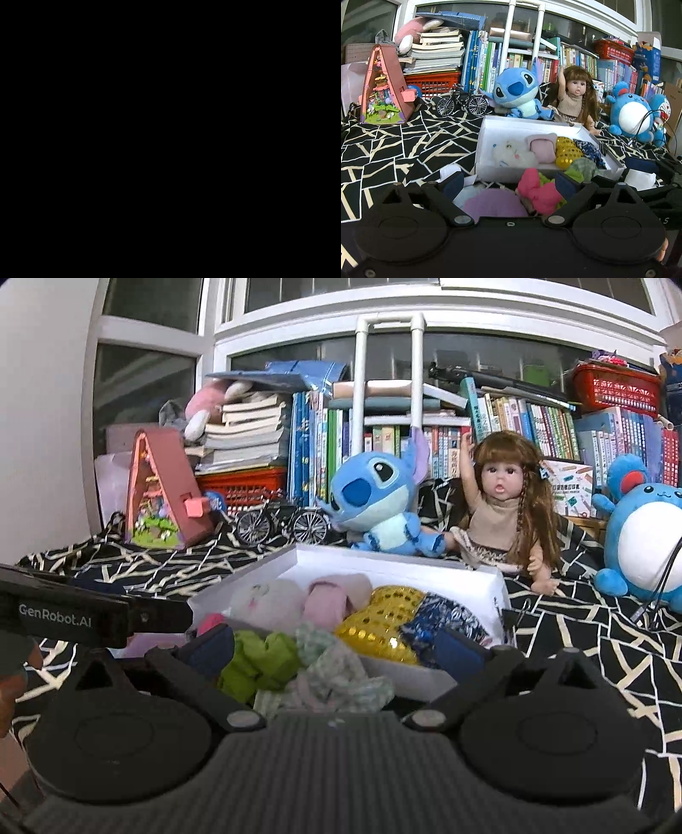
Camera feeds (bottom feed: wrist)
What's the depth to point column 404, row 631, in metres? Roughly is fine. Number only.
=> 0.25
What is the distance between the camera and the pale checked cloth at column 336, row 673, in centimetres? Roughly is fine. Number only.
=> 17
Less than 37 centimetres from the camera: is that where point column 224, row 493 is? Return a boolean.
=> False
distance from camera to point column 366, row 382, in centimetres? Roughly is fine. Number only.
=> 58
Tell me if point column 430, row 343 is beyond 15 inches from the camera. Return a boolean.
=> True
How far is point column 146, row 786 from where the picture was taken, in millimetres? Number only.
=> 36
